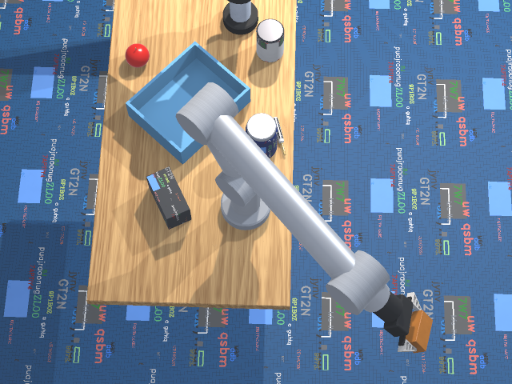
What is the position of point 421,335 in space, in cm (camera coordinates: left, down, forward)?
(-37.9, 32.9, 250.4)

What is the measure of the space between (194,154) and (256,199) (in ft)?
0.869

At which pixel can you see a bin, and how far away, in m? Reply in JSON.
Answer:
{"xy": [176, 92], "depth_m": 2.912}

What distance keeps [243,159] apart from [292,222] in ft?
0.572

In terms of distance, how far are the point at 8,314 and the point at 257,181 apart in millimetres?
1466

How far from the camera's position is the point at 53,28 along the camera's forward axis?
3.954 meters

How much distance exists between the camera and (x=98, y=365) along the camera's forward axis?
137.16 inches

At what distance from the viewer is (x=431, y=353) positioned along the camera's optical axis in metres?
3.492

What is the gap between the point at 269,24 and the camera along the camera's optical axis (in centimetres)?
286.6

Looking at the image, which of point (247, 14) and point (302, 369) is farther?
point (302, 369)

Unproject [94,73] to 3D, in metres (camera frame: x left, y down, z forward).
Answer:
(0.573, -0.422, 3.883)

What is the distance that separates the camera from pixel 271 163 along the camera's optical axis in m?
2.418

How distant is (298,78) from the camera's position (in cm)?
387.1

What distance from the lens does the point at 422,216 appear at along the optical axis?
3.669 metres

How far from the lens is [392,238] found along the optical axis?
11.945 feet

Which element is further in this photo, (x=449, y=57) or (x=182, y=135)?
(x=449, y=57)

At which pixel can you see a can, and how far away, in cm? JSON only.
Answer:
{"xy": [270, 40], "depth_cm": 284.8}

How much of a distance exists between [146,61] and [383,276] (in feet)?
3.116

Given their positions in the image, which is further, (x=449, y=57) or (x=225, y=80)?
(x=449, y=57)
